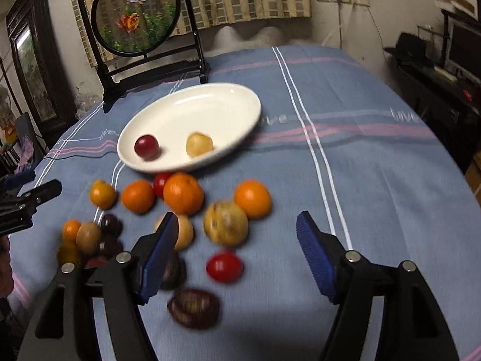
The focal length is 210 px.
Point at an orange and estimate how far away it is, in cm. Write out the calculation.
Location: (184, 195)
Edge pixels: (168, 177), (198, 210)
Size in the image = sqrt((198 - 168)^2 + (210 - 177)^2) = 45 px
True size ≈ 4.8 cm
Distance = focal length * true size / size in the image = 210 * 4.8 / 45 = 22.4 cm
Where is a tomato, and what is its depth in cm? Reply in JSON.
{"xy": [225, 268], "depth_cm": 15.4}
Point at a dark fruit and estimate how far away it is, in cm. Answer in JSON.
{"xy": [146, 147], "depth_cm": 28.7}
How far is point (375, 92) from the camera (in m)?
0.347
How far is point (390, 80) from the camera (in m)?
1.058
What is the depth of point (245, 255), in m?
0.185
